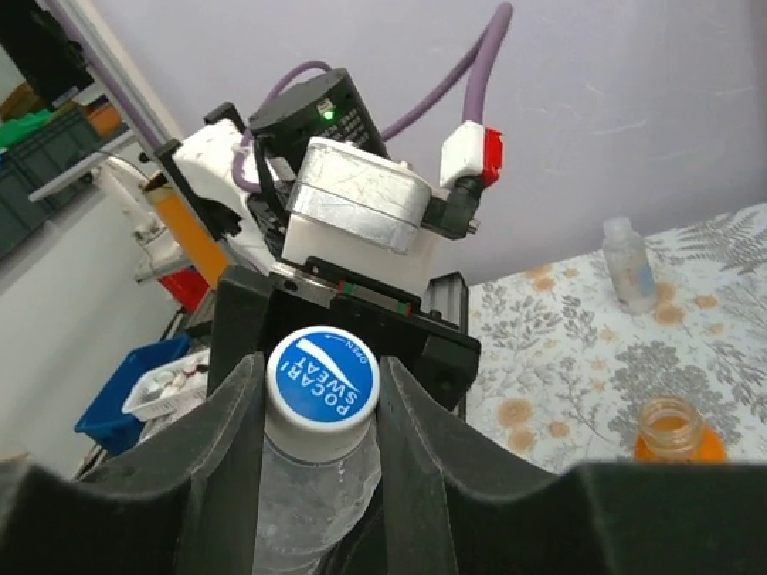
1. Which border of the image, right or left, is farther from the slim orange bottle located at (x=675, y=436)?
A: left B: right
A: left
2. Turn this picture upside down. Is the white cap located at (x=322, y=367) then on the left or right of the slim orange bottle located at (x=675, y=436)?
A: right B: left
A: right
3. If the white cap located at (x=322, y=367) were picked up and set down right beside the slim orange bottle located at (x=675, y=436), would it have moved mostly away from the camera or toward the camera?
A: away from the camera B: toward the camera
A: away from the camera
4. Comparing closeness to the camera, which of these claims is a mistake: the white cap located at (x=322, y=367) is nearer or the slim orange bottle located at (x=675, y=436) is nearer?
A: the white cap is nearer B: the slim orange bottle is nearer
B: the slim orange bottle is nearer
